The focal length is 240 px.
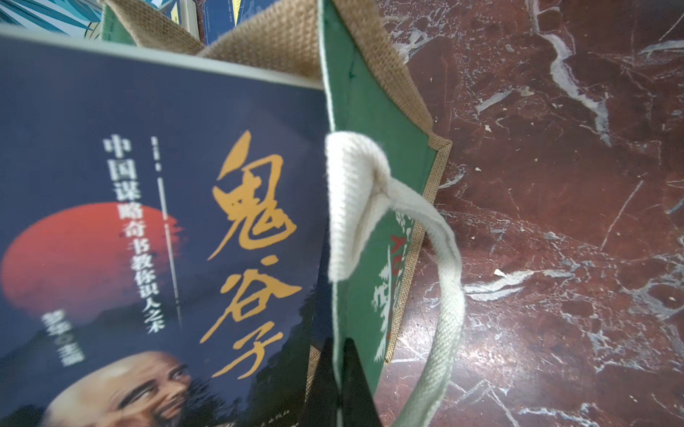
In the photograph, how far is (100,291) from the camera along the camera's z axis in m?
0.07

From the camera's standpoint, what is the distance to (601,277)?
21.9cm

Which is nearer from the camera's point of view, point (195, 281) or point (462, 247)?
point (195, 281)

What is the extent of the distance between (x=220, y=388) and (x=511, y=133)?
1.009 feet

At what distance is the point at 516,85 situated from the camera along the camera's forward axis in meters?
0.25

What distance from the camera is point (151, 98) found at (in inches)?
2.57

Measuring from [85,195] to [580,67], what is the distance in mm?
353

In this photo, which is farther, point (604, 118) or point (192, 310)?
point (604, 118)

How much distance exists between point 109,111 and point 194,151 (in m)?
0.02

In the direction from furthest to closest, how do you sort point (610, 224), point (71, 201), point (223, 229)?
point (610, 224)
point (223, 229)
point (71, 201)

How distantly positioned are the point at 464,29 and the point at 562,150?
0.517ft

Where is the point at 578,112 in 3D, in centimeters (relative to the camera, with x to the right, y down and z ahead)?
(21.6, -8.6, 22.8)

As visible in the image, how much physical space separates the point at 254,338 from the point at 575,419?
0.30 meters

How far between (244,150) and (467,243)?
25.4cm

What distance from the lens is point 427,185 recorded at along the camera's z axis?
280 millimetres

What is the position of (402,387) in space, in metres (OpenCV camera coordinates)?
(0.071, 0.190, 0.292)

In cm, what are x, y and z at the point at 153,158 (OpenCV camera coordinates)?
(-5.5, -1.5, 7.0)

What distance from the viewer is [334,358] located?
7.8 centimetres

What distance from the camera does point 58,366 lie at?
0.08m

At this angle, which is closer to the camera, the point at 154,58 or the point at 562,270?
the point at 154,58

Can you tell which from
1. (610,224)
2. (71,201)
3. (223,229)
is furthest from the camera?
(610,224)

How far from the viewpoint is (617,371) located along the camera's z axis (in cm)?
21.4

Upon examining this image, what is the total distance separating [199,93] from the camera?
0.07 m
